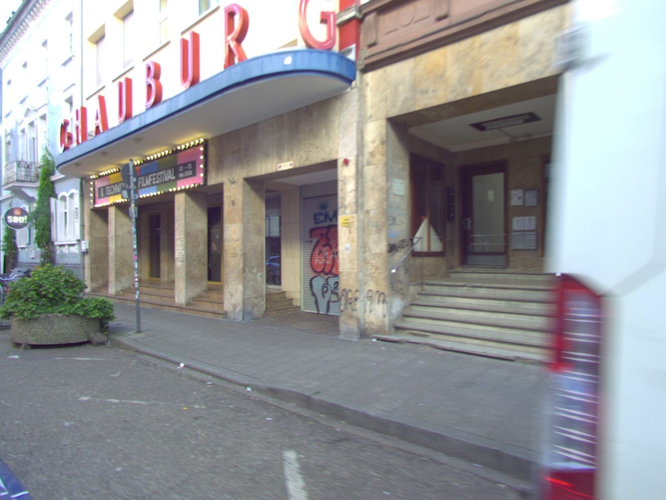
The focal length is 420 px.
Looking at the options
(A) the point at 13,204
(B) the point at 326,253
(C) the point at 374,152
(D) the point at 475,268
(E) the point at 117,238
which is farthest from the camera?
(A) the point at 13,204

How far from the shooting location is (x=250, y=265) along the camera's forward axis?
8.86m

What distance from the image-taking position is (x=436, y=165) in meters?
8.67

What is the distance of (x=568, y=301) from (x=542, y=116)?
5469 mm

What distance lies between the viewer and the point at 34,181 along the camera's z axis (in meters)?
18.3

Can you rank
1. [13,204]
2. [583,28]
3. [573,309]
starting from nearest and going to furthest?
[583,28], [573,309], [13,204]

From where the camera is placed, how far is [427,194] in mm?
8633

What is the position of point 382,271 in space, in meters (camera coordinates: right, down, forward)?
(0.78, 0.33, 6.62)

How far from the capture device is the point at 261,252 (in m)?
9.12

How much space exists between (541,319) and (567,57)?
5423 millimetres

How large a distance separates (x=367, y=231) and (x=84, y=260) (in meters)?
12.1

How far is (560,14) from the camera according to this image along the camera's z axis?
1051mm

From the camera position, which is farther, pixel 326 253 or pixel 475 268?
pixel 326 253

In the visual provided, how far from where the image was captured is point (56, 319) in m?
7.12

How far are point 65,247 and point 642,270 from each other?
17603 mm

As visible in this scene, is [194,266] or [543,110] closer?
[543,110]

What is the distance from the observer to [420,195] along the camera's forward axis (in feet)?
27.4

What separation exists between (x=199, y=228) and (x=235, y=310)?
9.02ft

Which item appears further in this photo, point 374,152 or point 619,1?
point 374,152

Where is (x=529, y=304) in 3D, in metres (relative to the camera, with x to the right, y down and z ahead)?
(2.85, 0.78, 6.23)

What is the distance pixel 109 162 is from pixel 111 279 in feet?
11.7

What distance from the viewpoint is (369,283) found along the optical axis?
6827 millimetres

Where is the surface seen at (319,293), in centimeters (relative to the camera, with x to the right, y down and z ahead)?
(-30, 97, 971)
